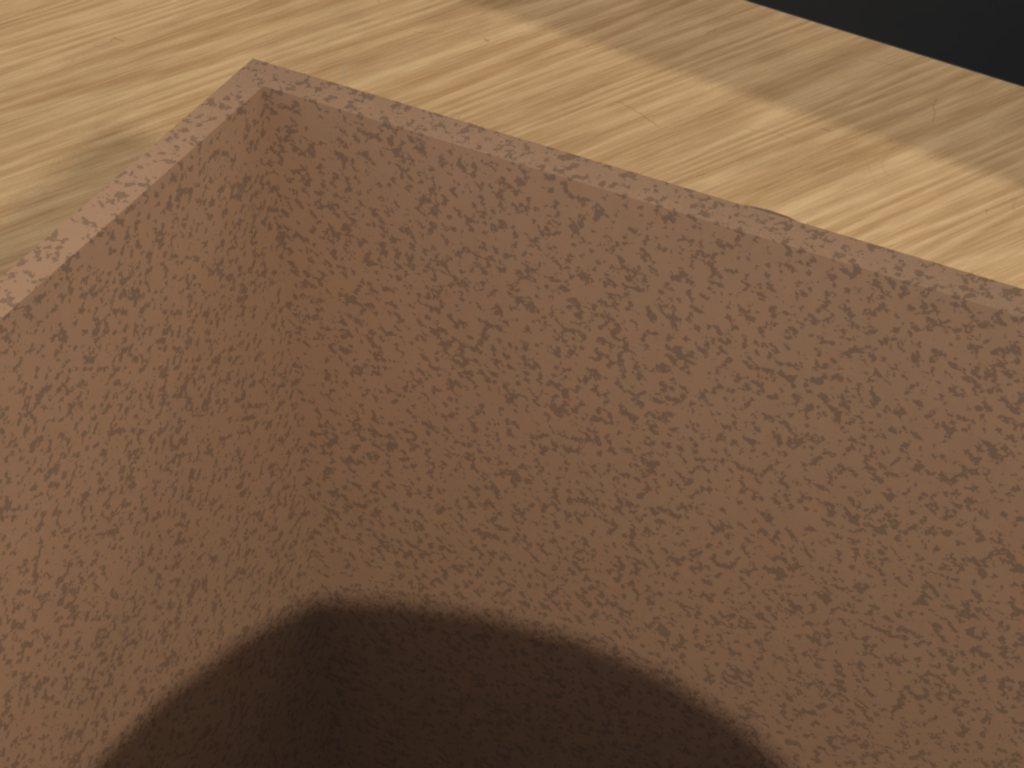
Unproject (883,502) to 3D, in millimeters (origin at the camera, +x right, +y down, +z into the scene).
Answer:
(63, 20, 375)

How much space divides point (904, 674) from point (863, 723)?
0.059ft

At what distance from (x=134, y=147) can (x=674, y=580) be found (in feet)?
1.311

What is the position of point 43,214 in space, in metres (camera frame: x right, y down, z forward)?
(-0.155, -0.056, 0.731)

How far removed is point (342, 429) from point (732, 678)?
0.295 ft

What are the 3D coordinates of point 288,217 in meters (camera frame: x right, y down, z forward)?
(-0.041, -0.031, 0.406)

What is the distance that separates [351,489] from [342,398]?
0.080 ft

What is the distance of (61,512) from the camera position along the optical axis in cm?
37.3

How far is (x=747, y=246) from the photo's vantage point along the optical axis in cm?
35.6

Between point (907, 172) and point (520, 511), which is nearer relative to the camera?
point (520, 511)

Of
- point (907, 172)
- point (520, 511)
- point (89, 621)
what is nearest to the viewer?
point (89, 621)

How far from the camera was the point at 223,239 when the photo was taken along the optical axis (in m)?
0.393

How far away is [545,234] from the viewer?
37.6 centimetres

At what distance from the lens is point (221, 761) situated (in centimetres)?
45.7

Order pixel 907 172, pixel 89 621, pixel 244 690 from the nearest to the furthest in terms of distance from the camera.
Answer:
1. pixel 89 621
2. pixel 244 690
3. pixel 907 172

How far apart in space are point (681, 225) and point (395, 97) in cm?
43.3

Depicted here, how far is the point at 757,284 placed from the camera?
1.180 ft

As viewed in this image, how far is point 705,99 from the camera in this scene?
2.549 ft

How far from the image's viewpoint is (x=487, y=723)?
1.543 ft

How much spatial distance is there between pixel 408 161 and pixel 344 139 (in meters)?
0.013

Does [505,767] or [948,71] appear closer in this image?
[505,767]

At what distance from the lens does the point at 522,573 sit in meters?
0.434

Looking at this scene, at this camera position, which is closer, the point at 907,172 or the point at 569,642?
the point at 569,642
